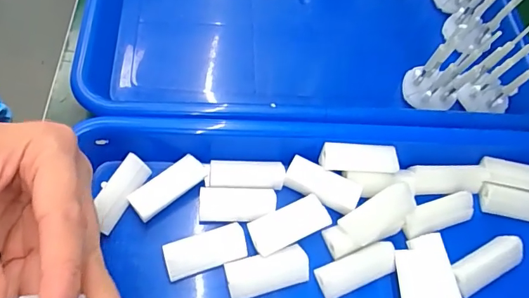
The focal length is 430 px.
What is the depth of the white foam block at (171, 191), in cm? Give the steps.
Edges: (134, 210), (200, 162)
True span ≈ 5.0 cm
Span in pixels = √((200 - 134)² + (210 - 162)²) = 82 px
Depth = focal length · true span / span in pixels = 430 · 5.0 / 82 = 26.2 cm
